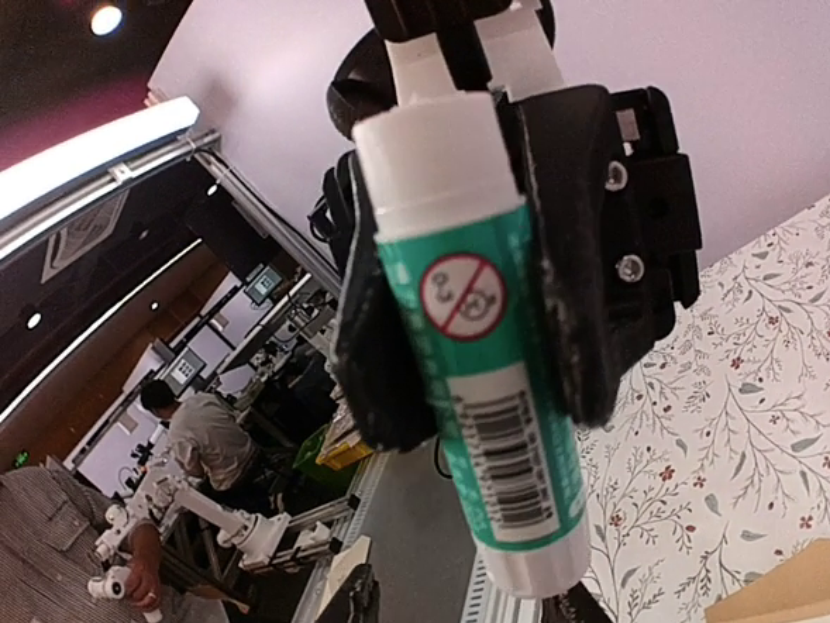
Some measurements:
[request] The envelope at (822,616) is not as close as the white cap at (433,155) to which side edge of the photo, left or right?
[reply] Left.
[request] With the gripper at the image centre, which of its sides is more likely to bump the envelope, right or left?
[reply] Right.
